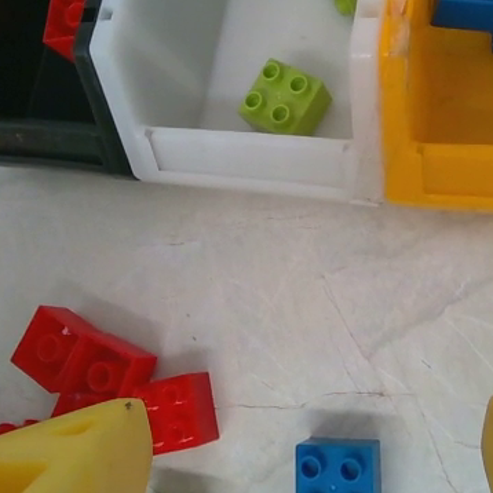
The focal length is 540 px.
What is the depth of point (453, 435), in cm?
22.1
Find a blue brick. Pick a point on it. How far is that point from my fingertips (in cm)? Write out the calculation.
Where the fingertips would meet: pixel (314, 426), depth ≈ 9.3 cm
Blue brick: pixel (336, 475), depth ≈ 21.2 cm
Ahead = object depth − fingertip depth = 21.2 − 9.3 = 11.9 cm
Right of the fingertips ≈ 1.1 cm
Down from the fingertips ≈ 6.5 cm
Distance = √(ahead² + right² + down²) = √(11.9² + 1.1² + 6.5²) = 13.6 cm
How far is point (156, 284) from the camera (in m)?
0.278
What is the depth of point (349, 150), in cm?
20.9
